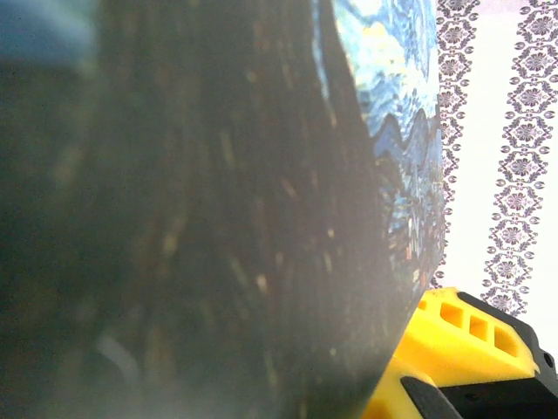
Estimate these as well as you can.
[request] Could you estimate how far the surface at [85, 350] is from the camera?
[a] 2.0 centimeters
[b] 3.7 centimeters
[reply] [b]
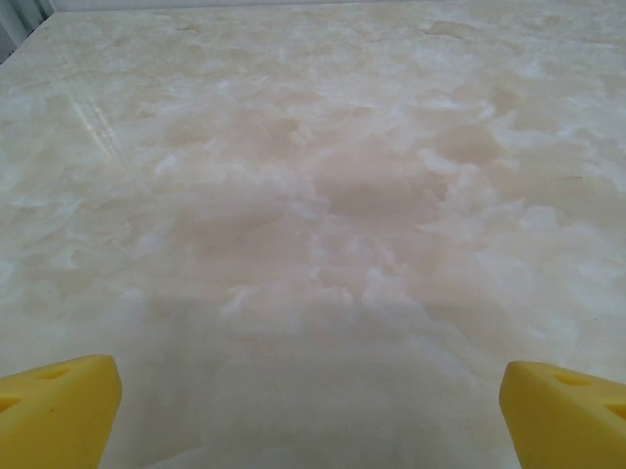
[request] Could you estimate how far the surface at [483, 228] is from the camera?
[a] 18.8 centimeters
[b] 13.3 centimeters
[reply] [a]
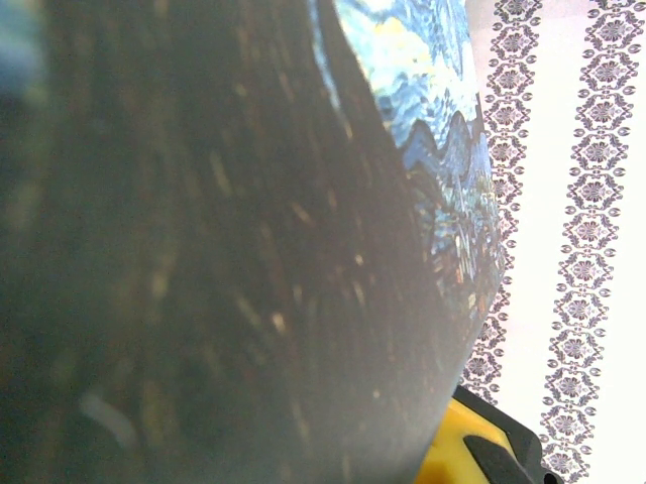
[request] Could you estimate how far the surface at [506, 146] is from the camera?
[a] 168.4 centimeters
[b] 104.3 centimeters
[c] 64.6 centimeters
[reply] [c]
